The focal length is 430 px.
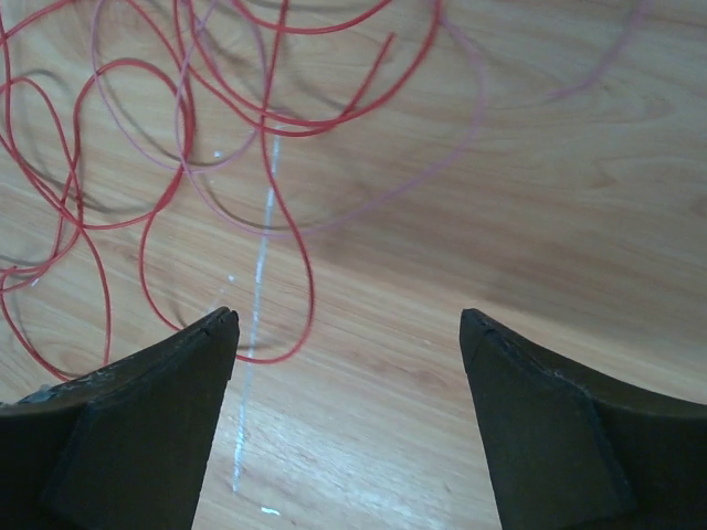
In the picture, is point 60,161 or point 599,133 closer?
point 599,133

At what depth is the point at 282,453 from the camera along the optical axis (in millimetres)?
193

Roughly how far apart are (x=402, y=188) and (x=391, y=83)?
39 mm

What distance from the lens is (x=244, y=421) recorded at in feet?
0.643

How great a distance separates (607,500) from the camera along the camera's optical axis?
6.7 centimetres

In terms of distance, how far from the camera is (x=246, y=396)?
0.194m

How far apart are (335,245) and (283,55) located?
7.8 centimetres

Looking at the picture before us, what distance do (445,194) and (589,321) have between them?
2.67 inches

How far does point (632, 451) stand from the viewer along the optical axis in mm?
61

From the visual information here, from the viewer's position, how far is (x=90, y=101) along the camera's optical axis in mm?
197

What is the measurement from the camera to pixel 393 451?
178 mm

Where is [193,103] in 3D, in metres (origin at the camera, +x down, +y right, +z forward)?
(-0.068, -0.067, 0.183)

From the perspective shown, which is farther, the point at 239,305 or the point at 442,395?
the point at 239,305

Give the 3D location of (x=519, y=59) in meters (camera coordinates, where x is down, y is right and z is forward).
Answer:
(-0.070, 0.058, 0.146)

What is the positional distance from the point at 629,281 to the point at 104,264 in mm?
223

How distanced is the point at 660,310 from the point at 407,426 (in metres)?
0.101

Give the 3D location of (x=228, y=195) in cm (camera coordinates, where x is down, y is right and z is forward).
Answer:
(-2.8, -5.2, 18.4)

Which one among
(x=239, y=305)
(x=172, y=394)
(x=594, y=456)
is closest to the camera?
(x=594, y=456)

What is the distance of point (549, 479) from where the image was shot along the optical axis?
8.5cm

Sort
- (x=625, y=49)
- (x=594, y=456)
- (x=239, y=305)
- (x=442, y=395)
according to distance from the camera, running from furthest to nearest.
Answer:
(x=239, y=305), (x=442, y=395), (x=625, y=49), (x=594, y=456)

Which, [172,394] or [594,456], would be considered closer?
[594,456]

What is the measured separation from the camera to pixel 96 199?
0.667 feet

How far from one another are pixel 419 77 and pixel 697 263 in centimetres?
11.3
